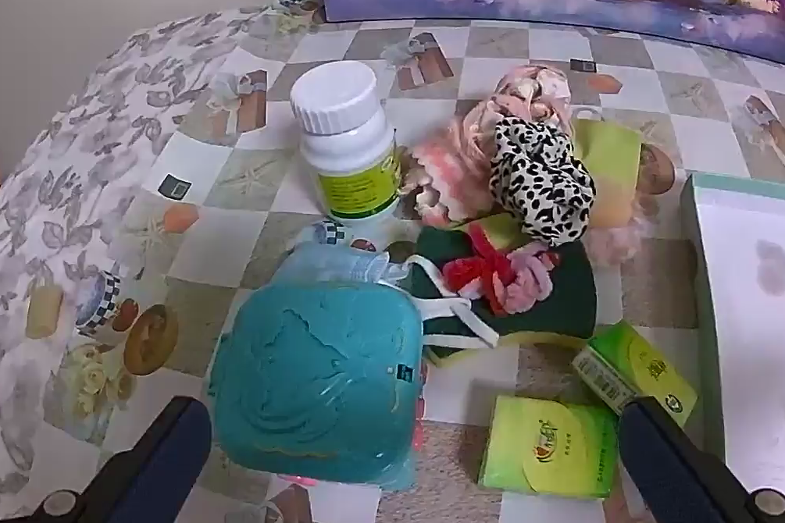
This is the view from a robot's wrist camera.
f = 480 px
The real-world width of the white pill bottle at <347, 133> is close to 56 millimetres.
Of the teal soft pack at <312, 387> and the white pill bottle at <347, 133>, the one farther from the camera is the white pill bottle.
